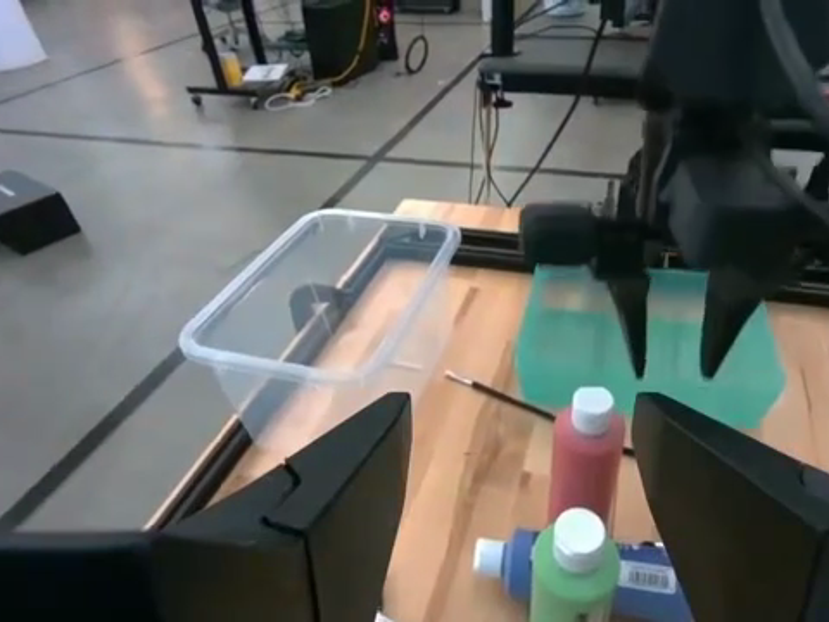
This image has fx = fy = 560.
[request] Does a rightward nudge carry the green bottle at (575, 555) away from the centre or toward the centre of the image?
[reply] away from the centre
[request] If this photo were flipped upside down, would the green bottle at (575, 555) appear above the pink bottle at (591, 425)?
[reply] yes
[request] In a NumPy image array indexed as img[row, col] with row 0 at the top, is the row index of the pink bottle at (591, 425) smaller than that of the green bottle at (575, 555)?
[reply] yes
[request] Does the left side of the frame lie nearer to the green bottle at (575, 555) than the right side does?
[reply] no
